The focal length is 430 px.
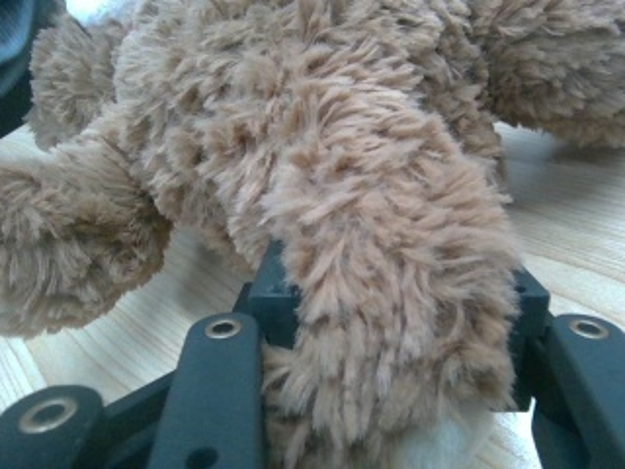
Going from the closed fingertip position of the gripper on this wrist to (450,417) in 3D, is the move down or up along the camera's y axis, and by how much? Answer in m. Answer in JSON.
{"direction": "down", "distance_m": 0.021}

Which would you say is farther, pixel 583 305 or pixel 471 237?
pixel 583 305

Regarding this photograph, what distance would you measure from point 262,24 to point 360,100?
0.105 feet

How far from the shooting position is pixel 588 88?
11.0 cm

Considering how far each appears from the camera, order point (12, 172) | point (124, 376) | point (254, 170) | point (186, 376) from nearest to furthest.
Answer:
point (186, 376), point (254, 170), point (12, 172), point (124, 376)

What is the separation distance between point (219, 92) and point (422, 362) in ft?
0.23

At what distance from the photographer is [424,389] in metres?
0.07

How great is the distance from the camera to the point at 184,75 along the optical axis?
0.335 feet

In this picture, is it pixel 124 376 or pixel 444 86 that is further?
pixel 124 376

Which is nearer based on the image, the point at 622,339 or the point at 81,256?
the point at 622,339

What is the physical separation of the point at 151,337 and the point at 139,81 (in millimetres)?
118

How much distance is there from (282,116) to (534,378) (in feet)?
0.23

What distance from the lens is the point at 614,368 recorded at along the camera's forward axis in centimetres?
5.9

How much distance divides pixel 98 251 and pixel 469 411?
4.60 inches

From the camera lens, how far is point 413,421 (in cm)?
6.6

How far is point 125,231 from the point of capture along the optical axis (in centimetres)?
14.3

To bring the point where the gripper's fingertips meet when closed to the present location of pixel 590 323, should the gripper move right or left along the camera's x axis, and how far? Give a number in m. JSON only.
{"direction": "right", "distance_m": 0.031}

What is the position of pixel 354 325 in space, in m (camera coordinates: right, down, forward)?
(0.007, 0.014, 0.067)

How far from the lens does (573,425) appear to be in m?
0.06

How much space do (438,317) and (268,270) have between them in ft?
0.10

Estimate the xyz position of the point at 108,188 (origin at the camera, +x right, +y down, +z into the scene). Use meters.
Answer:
(-0.063, -0.014, 0.136)

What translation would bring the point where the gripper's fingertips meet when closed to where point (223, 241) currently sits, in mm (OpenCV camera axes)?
(-42, -7, 10)

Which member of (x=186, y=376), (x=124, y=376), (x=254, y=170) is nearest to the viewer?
(x=186, y=376)

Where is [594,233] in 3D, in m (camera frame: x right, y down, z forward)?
(0.102, 0.000, 0.146)

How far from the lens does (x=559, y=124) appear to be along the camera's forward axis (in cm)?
13.2

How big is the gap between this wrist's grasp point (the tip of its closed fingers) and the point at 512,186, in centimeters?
9.9

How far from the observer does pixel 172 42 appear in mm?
105
